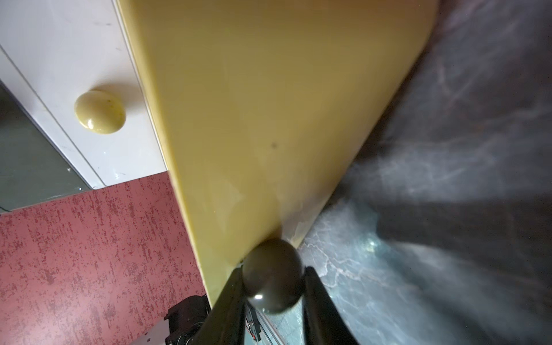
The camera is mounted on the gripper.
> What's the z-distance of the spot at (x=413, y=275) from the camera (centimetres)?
7.6cm.
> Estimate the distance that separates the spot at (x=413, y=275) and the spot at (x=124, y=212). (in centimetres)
I get 78.3cm.
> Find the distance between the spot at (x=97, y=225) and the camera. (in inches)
Around 23.7in.
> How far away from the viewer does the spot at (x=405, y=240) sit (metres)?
It's 0.076m away.
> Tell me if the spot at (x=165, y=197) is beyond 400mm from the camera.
Yes.
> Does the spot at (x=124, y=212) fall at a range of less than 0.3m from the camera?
No.
